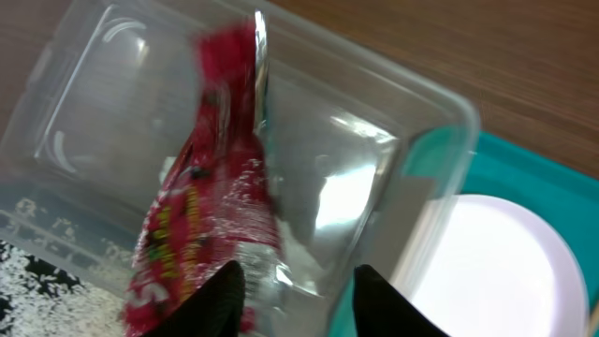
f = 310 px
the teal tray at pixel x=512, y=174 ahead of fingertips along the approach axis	177 millimetres
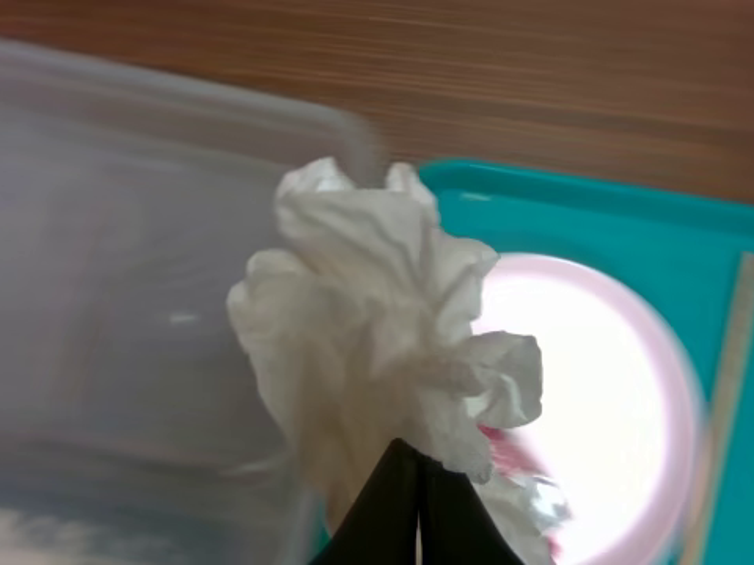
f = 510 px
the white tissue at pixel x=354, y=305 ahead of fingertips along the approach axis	27 millimetres
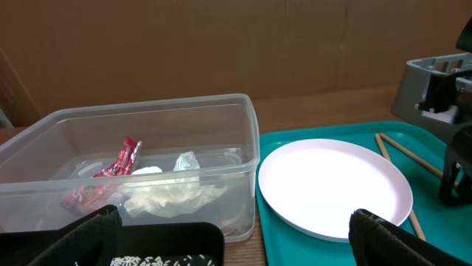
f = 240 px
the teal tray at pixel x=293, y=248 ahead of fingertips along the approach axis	108 millimetres
